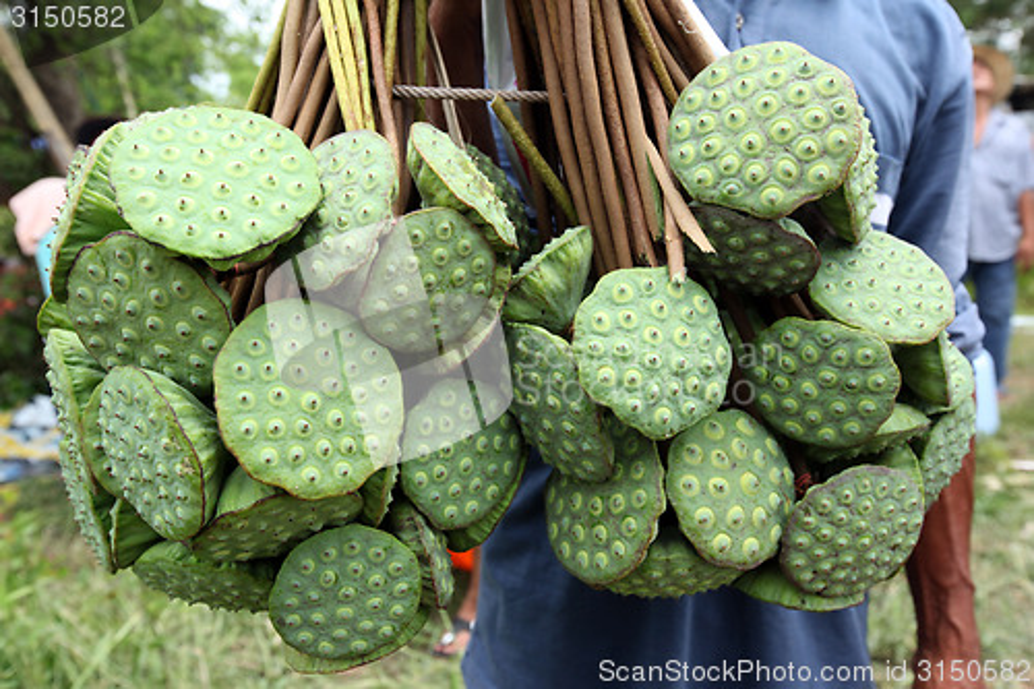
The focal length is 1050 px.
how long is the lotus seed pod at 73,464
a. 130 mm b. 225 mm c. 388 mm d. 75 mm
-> a.
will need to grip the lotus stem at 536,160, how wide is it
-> 8 mm
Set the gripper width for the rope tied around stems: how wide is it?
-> 7 mm
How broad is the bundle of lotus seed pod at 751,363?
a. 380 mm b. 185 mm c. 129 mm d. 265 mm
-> d.
